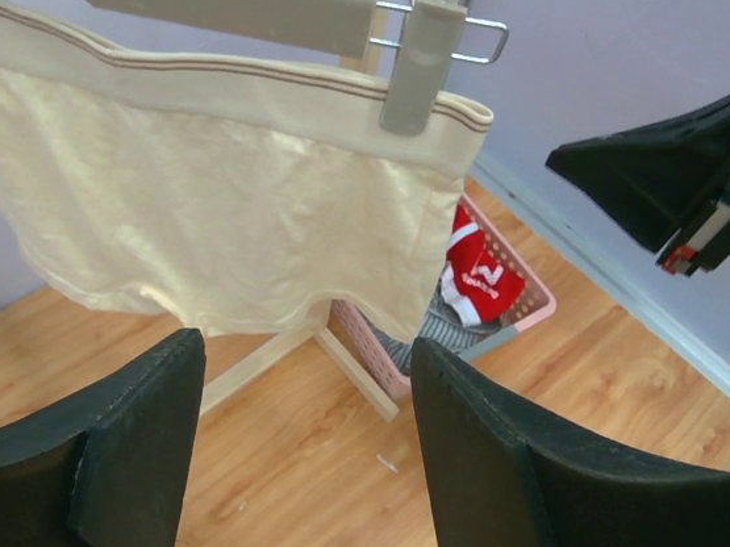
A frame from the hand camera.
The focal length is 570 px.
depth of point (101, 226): 335 millimeters
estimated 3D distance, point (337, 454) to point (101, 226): 369 millimeters
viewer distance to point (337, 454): 600 millimeters
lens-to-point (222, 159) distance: 285 millimeters
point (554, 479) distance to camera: 66 millimeters
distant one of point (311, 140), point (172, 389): point (311, 140)
